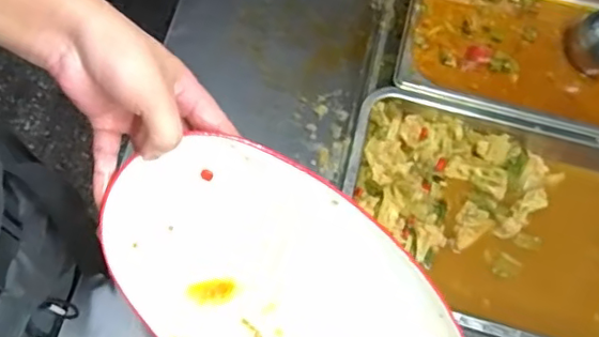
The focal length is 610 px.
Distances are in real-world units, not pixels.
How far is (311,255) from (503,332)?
10.86 inches

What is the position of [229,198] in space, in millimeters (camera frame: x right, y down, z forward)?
(-55, 23, 461)

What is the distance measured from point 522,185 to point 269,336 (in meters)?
0.401

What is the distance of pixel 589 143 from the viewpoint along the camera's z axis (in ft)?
2.519

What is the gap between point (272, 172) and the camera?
46.4cm

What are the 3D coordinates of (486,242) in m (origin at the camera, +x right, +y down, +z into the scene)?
(0.204, 0.085, 0.728)

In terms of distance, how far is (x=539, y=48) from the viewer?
0.866 m

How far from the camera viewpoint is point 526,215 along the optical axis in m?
0.747

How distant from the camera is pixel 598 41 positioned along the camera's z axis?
0.850m

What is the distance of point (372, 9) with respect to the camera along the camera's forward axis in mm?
800

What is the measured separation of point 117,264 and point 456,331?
0.929 feet

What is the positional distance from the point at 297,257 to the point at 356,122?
0.290 m

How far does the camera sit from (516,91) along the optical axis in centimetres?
84.0

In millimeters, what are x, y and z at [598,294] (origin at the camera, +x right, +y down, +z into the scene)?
(322, 142, 729)

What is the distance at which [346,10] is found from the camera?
794mm

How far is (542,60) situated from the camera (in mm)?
858
